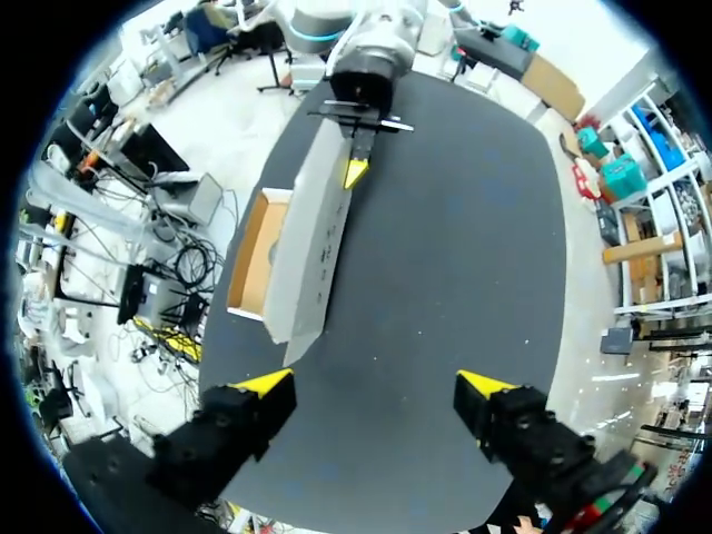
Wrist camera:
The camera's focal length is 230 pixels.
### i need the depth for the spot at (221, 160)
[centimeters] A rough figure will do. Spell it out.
one hundred fifteen centimetres

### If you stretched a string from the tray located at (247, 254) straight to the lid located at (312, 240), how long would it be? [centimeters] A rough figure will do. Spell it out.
twenty-one centimetres

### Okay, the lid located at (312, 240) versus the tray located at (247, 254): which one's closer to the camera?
the lid

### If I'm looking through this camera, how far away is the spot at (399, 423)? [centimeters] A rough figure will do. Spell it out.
thirty-three centimetres

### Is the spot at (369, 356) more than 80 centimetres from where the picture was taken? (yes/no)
no

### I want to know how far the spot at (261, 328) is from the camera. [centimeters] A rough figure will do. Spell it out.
thirty-three centimetres

